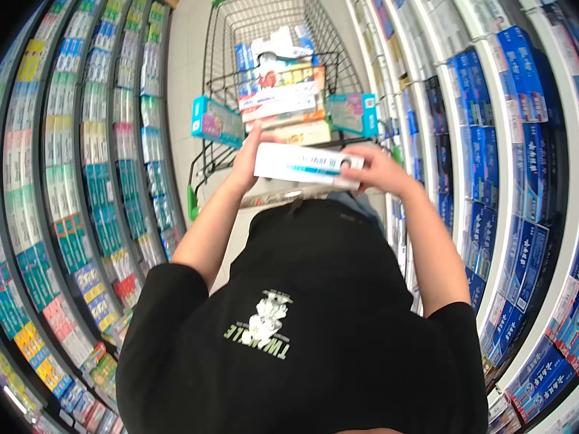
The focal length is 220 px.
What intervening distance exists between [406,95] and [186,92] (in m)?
1.505

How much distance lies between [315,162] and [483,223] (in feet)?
1.805

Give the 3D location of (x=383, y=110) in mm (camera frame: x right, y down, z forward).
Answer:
(517, -603, 1058)

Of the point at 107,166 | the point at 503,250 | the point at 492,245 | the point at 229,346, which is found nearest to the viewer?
the point at 229,346

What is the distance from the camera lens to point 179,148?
1.502 metres

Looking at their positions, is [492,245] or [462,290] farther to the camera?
[492,245]

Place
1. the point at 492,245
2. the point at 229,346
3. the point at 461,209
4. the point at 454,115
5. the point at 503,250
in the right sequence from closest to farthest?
the point at 229,346, the point at 503,250, the point at 492,245, the point at 454,115, the point at 461,209

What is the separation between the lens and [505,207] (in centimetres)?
33.8

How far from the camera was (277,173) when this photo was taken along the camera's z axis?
0.380 m

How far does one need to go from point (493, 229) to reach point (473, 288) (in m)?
0.229

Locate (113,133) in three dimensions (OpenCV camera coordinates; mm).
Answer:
(-1055, -504, 940)

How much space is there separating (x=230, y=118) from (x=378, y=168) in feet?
1.589

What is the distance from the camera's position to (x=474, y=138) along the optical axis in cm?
44.8

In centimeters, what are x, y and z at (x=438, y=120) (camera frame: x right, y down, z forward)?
(55.2, -37.0, 63.6)

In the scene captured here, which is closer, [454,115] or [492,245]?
[492,245]

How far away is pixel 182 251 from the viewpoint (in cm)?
36.0

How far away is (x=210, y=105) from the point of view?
0.542 metres

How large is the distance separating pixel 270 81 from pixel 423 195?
776 mm

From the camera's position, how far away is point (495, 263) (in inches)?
15.19

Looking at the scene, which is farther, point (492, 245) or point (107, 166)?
point (107, 166)

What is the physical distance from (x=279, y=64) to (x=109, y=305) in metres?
1.386

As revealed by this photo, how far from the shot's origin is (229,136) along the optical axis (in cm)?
63.0

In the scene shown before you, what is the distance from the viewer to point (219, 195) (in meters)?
0.386
